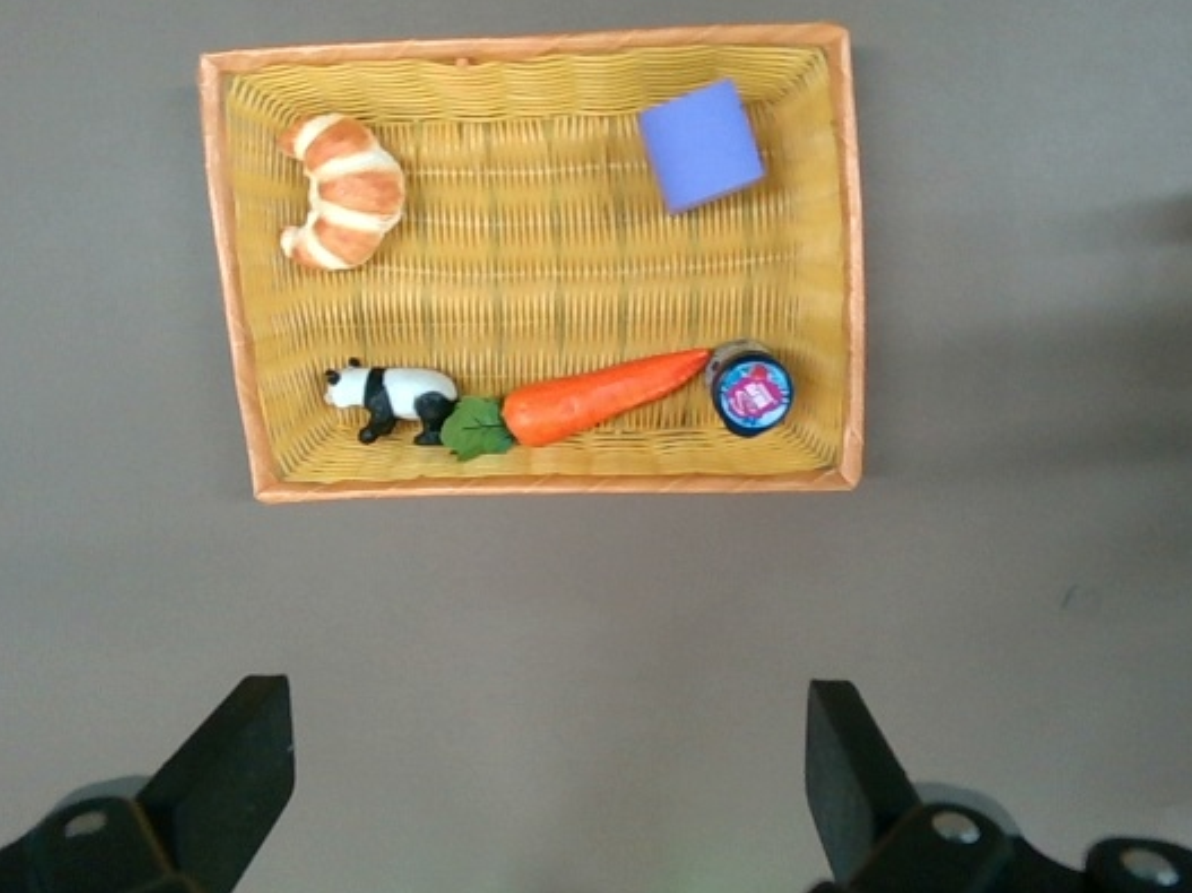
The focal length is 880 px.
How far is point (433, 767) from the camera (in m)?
0.662
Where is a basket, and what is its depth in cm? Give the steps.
Pixel: (539, 261)
Edges: (221, 283), (861, 253)
Apparent span = sqrt((861 - 221)^2 + (283 - 253)^2) = 641 px
Physical span: about 39.8 cm
Depth = focal length * physical span / apparent span = 880 * 39.8 / 641 = 54.6 cm
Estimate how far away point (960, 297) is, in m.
0.596
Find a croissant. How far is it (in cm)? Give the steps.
Pixel: (358, 186)
Edges: (340, 116), (343, 267)
Apparent span = sqrt((343 - 340)^2 + (267 - 116)^2) = 151 px
Physical span: about 9.5 cm
Depth = focal length * physical span / apparent span = 880 * 9.5 / 151 = 55.4 cm
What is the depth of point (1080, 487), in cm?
61.2
